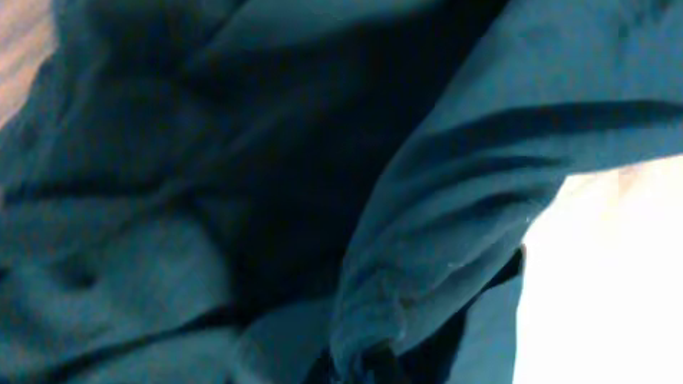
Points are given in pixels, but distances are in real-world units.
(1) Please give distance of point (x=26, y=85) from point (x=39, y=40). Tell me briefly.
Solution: Close to 2.1 centimeters.
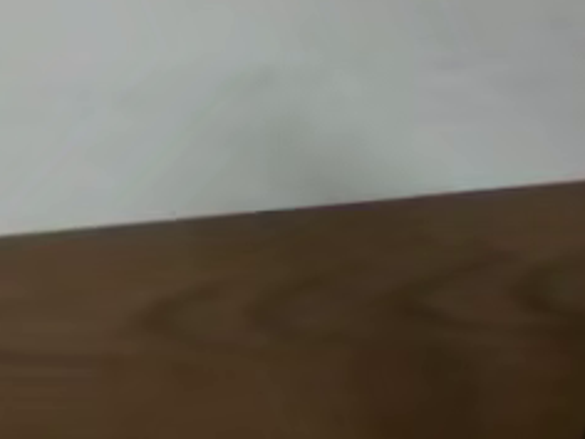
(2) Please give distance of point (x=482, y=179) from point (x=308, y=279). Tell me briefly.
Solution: Close to 16.7 centimeters.
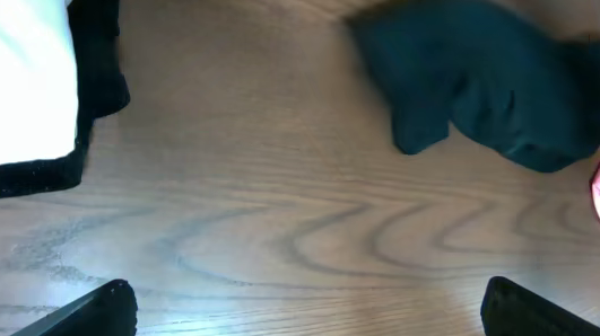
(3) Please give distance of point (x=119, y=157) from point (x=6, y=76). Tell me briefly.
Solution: Close to 11.6 centimeters.
